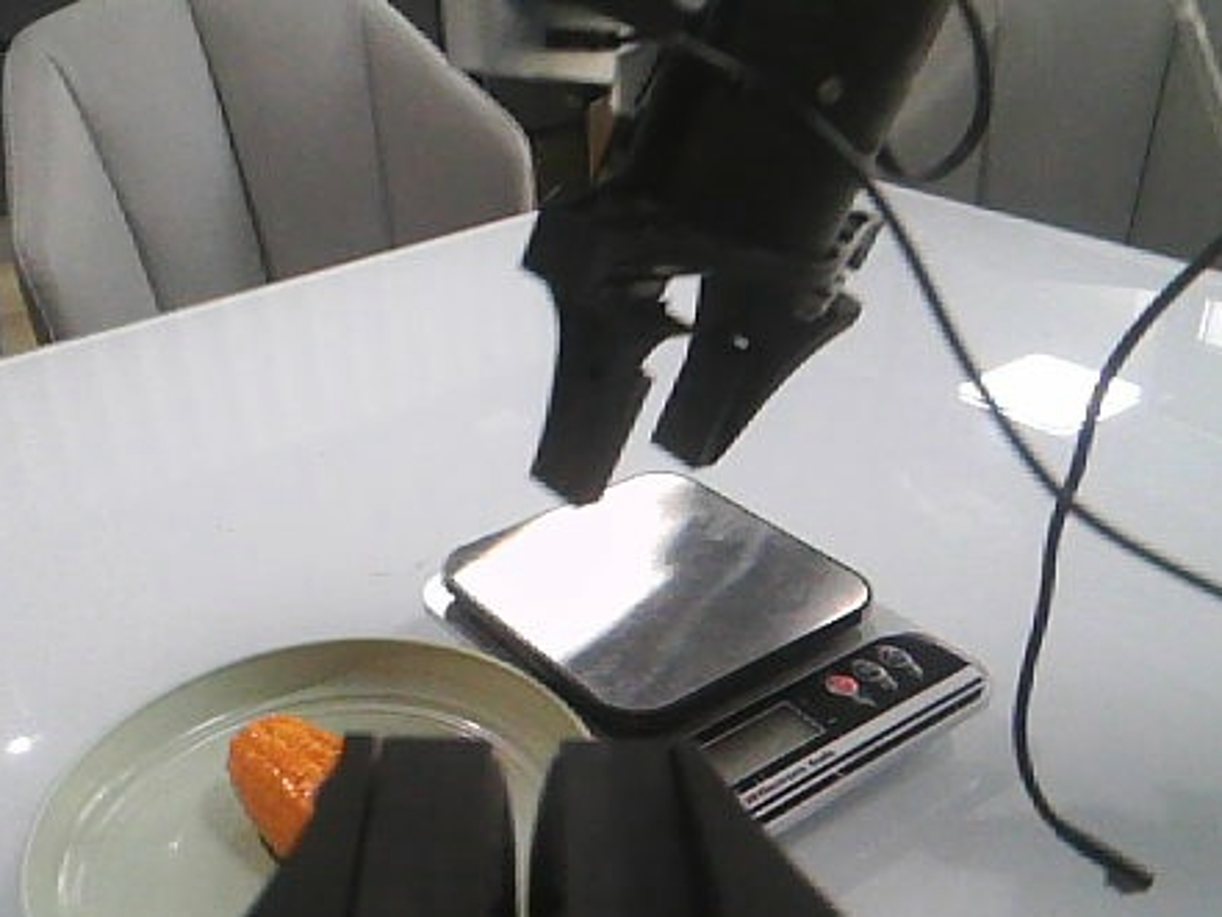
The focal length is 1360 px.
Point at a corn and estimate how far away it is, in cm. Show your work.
Position in the image: (281, 757)
Edges: (252, 817), (300, 717)
Size in pixels = √((300 - 252)² + (817 - 717)²) = 111 px
Real size ≈ 4.1 cm
Distance = focal length · real size / size in pixels = 1360 · 4.1 / 111 = 50.2 cm
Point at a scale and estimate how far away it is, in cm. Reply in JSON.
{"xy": [655, 602], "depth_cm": 54.5}
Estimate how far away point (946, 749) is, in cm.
52.0
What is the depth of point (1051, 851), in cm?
47.3
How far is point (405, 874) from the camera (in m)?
0.092
